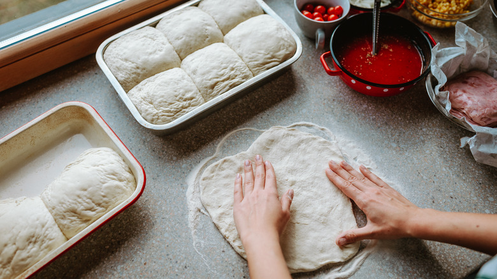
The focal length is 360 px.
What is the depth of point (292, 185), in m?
0.61
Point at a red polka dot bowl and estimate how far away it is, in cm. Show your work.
Pixel: (385, 27)
Endpoints: (320, 57), (435, 43)
Size in pixels = √((435 − 320)² + (57 − 43)²) = 116 px
Actual size ≈ 22.4 cm
Depth = focal length × actual size ÷ size in pixels = 360 × 22.4 ÷ 116 = 69.5 cm
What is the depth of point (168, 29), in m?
0.67
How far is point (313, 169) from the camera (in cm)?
62.4
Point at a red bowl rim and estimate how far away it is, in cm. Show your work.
Pixel: (374, 83)
Endpoints: (329, 42), (429, 63)
Size in pixels = √((429 − 329)² + (63 − 42)²) = 102 px
Actual size ≈ 19.1 cm
Depth = focal length × actual size ÷ size in pixels = 360 × 19.1 ÷ 102 = 67.4 cm
